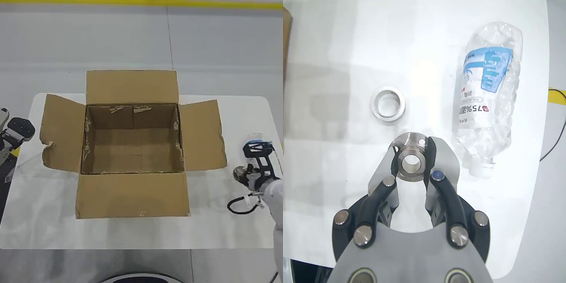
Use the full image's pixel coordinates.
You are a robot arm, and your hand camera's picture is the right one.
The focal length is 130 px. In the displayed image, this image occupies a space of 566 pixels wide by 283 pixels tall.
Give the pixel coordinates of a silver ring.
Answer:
(388, 104)

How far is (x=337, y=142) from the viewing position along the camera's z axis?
0.192 metres

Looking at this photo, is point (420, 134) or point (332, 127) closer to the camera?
point (420, 134)

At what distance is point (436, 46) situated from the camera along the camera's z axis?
19.0cm

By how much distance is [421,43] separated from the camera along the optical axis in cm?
18.8

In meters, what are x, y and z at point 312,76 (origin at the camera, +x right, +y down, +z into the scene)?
(-0.174, -0.101, 0.182)

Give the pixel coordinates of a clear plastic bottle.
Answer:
(487, 102)

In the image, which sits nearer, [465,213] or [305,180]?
[465,213]

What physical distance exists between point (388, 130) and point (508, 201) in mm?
222

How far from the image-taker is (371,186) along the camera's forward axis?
85 mm

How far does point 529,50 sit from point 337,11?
310 mm

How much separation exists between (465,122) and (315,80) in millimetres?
230

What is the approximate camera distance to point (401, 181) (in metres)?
0.202

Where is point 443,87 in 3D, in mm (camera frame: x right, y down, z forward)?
(28, -78, 194)

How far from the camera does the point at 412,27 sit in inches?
7.32

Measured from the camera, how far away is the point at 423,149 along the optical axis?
0.121m

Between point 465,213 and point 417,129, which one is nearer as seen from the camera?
point 465,213

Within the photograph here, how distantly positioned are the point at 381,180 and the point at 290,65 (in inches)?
9.96

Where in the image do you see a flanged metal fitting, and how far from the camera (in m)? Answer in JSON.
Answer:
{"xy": [409, 141], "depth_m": 0.125}

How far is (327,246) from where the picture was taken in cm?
20.1
